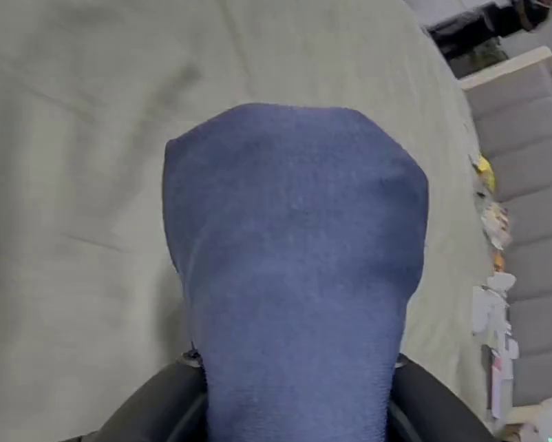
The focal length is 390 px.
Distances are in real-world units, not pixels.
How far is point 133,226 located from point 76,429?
4.37 inches

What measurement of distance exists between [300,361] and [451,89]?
4.105 feet

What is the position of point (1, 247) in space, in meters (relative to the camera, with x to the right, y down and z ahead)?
(-0.124, 0.016, 0.150)

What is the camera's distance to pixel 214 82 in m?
0.279

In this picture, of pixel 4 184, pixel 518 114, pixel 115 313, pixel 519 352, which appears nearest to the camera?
pixel 4 184

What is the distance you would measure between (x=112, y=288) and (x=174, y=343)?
1.84 inches

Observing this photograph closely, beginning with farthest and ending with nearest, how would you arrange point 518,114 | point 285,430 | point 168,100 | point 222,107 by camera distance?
point 518,114
point 222,107
point 168,100
point 285,430

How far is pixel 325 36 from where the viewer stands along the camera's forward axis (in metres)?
0.460

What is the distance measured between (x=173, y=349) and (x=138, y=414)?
14.1 centimetres

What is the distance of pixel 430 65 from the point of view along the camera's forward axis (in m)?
0.973

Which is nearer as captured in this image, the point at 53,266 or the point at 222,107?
the point at 53,266

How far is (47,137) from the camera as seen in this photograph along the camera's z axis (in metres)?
0.176

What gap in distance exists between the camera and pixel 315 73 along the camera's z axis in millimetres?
413

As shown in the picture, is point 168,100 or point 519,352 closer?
point 168,100

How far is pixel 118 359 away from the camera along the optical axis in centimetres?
18.4

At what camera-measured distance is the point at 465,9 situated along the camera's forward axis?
245.5 centimetres

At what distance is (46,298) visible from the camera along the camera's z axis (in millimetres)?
163

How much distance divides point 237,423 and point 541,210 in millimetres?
1276

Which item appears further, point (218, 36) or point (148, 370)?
point (218, 36)

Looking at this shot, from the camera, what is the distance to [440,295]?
22.83 inches

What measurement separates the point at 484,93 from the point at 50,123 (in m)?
1.478

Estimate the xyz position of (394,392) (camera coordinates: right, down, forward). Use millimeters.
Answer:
(26, 39, 81)

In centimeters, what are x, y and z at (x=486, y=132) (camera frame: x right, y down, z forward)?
(74.7, -29.8, 123.5)
